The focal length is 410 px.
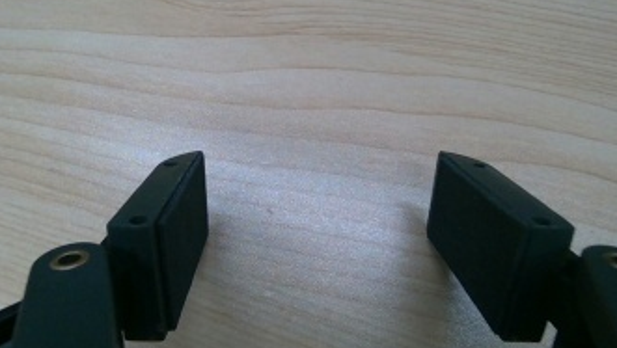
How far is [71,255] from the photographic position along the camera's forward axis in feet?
0.207

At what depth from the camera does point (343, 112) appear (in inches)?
5.06

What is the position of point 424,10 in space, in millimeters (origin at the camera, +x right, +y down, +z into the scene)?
(43, -61, 152)

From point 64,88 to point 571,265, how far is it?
0.143 metres

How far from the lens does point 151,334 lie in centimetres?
6.8

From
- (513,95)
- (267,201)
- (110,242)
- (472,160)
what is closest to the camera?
(110,242)

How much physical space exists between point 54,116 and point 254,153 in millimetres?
65

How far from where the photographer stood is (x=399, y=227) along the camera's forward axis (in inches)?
4.42

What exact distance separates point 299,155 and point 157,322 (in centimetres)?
6.5

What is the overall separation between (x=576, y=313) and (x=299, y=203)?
67mm

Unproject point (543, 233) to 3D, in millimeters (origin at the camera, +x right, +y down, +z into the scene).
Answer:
(37, 9, 67)

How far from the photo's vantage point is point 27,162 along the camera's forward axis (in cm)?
11.4

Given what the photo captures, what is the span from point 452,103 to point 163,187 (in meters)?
0.097

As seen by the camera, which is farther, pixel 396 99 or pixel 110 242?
pixel 396 99

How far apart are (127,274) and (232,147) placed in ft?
0.200

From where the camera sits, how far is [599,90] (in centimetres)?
13.8

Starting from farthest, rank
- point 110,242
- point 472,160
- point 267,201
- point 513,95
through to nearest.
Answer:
point 513,95 > point 267,201 > point 472,160 > point 110,242

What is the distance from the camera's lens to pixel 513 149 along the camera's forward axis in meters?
0.126

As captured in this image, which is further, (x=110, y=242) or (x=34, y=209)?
(x=34, y=209)

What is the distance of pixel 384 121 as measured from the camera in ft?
0.419

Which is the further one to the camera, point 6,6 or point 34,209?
point 6,6

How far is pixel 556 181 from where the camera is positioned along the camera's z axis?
122 millimetres

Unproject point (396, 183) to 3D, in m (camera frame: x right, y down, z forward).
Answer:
(0.025, 0.003, 0.118)
